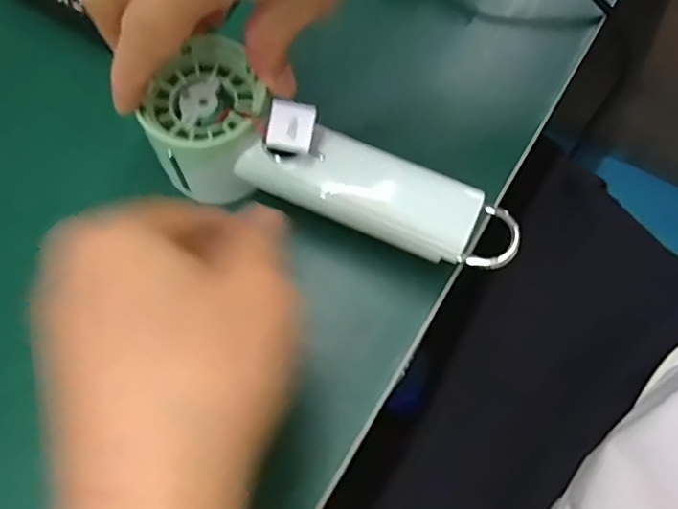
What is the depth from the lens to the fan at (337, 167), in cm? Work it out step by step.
Edges: (167, 63), (503, 267)
Actual size across the line of sight ≈ 19.0 cm
Apparent size = √((503 - 167)² + (267 - 63)²) = 393 px
Focal length ≈ 550 px
Distance = focal length · actual size / apparent size = 550 · 19.0 / 393 = 26.6 cm
